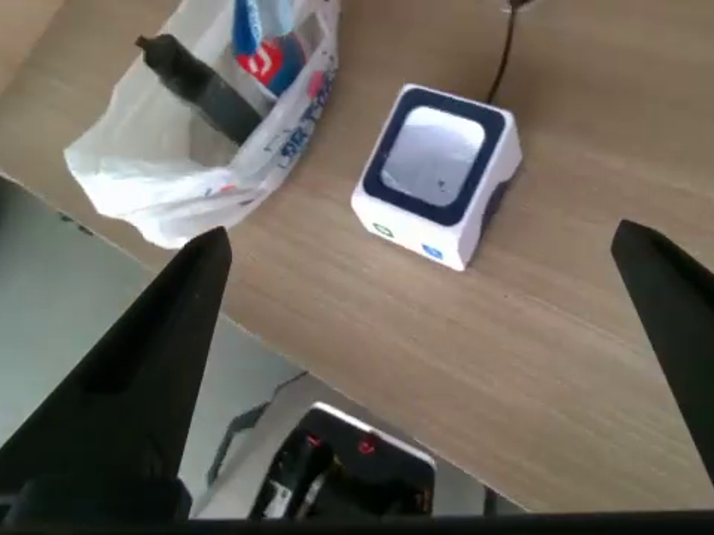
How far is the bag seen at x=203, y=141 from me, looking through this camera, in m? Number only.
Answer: 0.511
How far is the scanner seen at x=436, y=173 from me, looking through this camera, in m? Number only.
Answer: 0.358
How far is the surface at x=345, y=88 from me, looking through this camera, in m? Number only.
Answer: 0.481
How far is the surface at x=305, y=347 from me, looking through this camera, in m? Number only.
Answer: 0.413
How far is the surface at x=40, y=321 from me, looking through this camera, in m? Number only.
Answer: 1.532
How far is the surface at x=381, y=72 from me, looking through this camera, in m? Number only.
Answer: 0.472
